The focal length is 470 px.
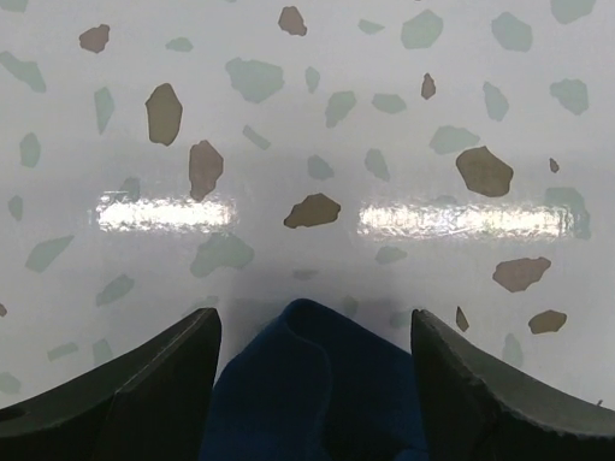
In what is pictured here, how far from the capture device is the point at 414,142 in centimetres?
16.2

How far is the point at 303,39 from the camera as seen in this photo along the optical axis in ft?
0.531

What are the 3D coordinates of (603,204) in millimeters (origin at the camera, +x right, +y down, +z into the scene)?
(106, -10, 160)

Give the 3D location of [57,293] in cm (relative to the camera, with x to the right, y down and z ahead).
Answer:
(-8.6, 2.2, 16.6)

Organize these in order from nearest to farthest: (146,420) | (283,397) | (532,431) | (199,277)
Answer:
(532,431), (146,420), (283,397), (199,277)

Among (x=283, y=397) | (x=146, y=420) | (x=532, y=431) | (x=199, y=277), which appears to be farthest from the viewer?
(x=199, y=277)

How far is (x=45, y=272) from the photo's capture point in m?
0.166

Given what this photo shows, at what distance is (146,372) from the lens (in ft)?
0.311

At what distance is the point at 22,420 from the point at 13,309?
0.372 ft

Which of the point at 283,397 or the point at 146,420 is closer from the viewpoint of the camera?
the point at 146,420

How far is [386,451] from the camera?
156 millimetres

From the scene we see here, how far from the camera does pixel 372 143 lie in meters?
0.162

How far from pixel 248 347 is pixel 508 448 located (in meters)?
0.105

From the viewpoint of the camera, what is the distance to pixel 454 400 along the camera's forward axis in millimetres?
95

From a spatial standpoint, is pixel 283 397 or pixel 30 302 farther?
pixel 30 302

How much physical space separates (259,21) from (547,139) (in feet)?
0.354

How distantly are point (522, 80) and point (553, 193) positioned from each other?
4.1cm

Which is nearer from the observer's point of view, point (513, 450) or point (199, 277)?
point (513, 450)

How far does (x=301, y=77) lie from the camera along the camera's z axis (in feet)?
0.532

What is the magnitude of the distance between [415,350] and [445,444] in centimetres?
3.9

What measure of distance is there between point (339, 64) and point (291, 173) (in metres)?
0.041

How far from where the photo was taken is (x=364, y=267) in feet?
0.534

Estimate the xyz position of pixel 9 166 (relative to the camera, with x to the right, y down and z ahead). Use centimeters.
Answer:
(-10.1, -2.2, 16.6)
